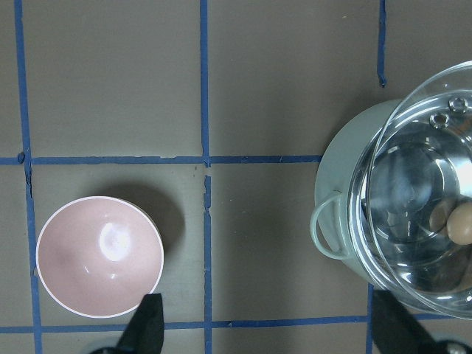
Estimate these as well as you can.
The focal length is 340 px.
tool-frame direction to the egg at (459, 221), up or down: Down.
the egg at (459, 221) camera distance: 0.434 m.
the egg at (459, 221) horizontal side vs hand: Right.
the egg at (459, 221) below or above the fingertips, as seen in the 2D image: Above.
